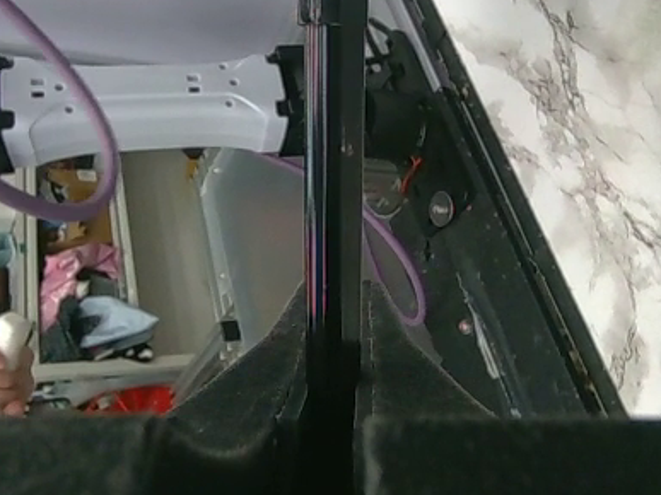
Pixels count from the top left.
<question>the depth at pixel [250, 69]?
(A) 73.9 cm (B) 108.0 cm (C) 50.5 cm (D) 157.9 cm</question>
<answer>C</answer>
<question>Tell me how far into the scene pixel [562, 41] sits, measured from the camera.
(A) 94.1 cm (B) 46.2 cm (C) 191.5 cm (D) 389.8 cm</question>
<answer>B</answer>
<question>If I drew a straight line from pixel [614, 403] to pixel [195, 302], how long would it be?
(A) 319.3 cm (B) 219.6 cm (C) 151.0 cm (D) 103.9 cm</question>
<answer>B</answer>
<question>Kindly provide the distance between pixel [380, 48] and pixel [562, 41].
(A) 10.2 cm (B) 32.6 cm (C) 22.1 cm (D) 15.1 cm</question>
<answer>C</answer>
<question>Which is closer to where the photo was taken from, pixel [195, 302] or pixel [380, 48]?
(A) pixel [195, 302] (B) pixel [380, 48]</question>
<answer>B</answer>
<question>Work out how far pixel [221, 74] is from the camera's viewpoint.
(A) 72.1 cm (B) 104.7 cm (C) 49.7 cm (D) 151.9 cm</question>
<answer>C</answer>
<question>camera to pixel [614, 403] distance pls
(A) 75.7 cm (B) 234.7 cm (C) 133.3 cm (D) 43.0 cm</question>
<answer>D</answer>
